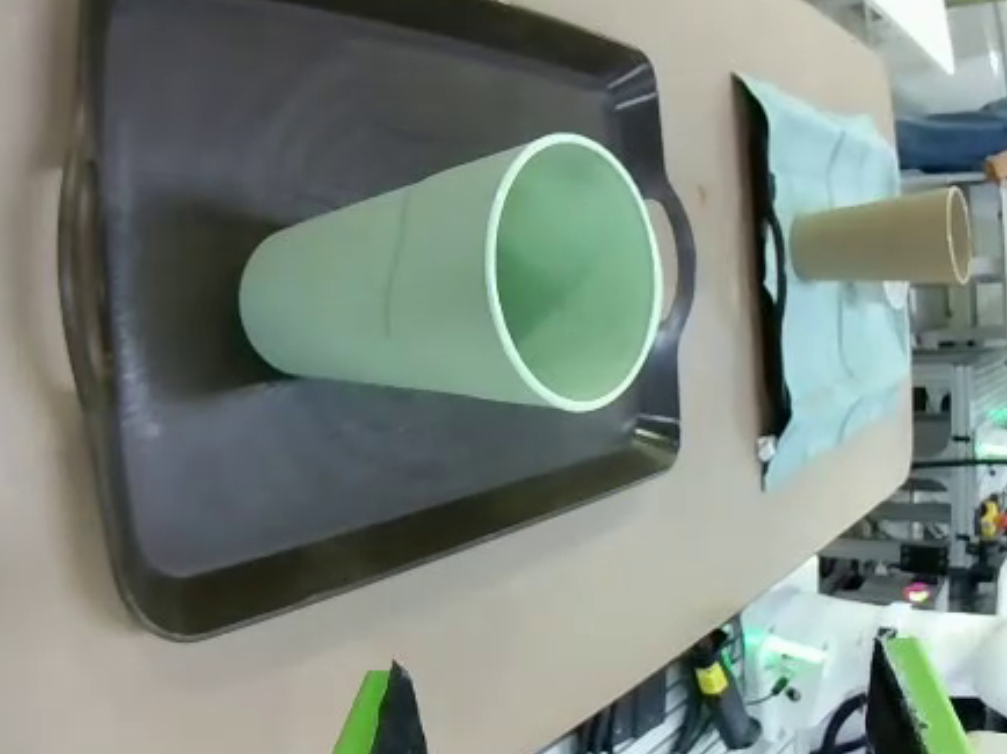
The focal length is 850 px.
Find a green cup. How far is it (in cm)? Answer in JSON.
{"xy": [555, 302], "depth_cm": 31.6}
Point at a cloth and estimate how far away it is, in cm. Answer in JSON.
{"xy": [843, 337], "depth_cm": 88.1}
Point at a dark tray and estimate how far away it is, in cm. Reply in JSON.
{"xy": [265, 84], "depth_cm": 34.0}
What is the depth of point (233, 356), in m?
0.333
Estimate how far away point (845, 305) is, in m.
0.889
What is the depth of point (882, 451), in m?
1.048
